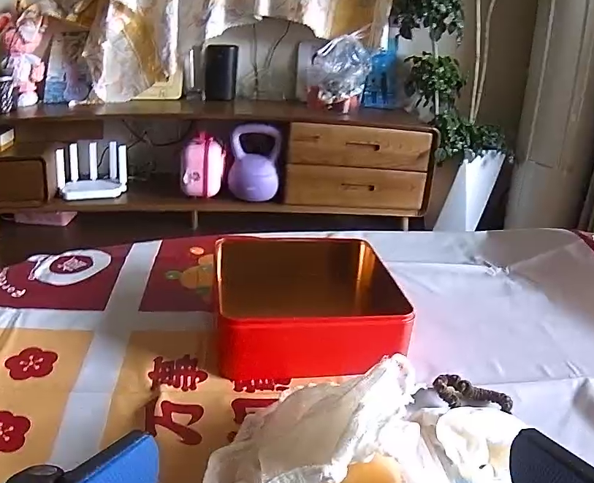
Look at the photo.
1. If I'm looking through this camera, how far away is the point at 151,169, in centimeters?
210.1
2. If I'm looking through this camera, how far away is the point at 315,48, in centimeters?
203.0
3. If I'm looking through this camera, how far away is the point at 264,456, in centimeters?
31.7
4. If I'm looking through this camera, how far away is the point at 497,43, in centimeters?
190.7
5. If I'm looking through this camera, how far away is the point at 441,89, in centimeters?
192.8
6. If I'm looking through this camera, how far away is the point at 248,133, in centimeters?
187.6
